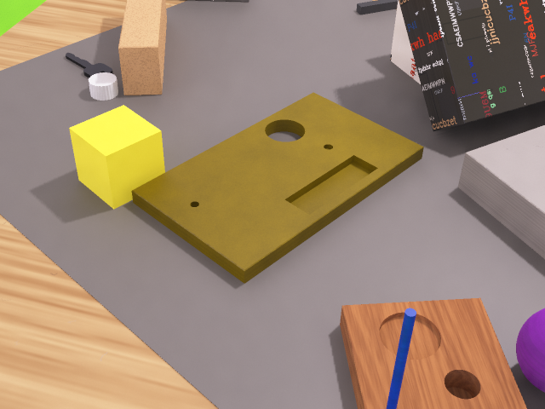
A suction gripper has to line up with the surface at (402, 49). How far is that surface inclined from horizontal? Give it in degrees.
90°
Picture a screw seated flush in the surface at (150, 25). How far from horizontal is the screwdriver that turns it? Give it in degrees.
90°
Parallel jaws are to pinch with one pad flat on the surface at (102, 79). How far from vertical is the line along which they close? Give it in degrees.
0°
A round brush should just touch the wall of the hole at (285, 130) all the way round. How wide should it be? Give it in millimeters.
28 millimetres
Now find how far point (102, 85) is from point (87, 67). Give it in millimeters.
48 millimetres
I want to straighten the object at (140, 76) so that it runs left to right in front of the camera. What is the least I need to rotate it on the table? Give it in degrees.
85°
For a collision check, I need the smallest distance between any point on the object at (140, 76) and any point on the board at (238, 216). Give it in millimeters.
88 millimetres
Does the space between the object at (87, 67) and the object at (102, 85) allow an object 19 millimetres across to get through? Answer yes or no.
No
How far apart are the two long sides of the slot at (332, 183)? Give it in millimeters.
20 millimetres
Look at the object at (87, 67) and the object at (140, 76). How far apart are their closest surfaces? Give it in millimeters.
11 millimetres
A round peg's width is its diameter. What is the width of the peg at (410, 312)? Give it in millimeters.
4 millimetres
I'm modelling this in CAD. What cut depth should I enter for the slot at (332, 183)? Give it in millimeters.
6 millimetres
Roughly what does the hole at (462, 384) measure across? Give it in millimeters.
17 millimetres
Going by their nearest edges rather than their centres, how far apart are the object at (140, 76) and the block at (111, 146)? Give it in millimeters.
79 millimetres
